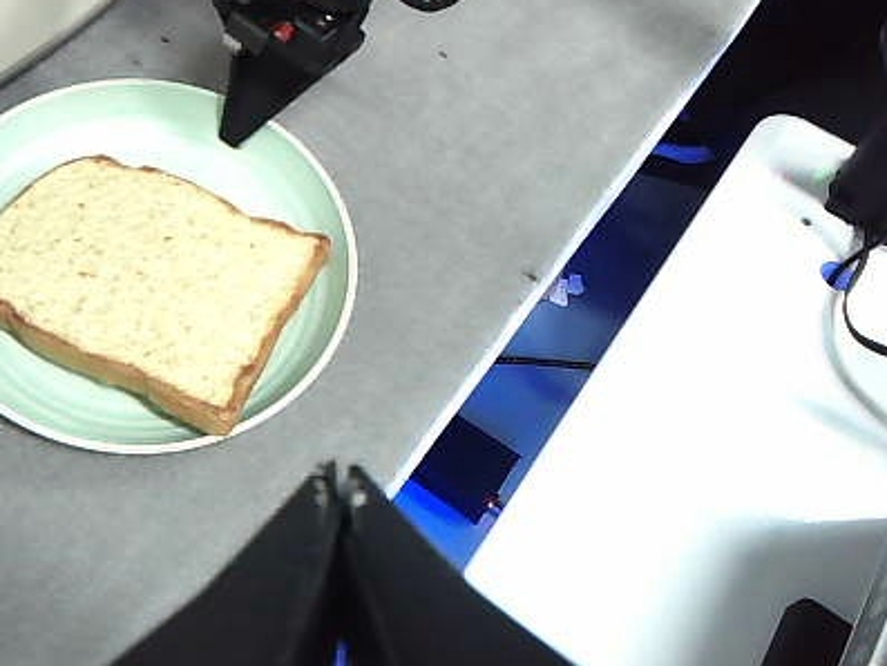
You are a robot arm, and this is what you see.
1. Not the length, the width: how wide is the bread near 130,276? (in mm) Format: JSON
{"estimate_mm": 142}
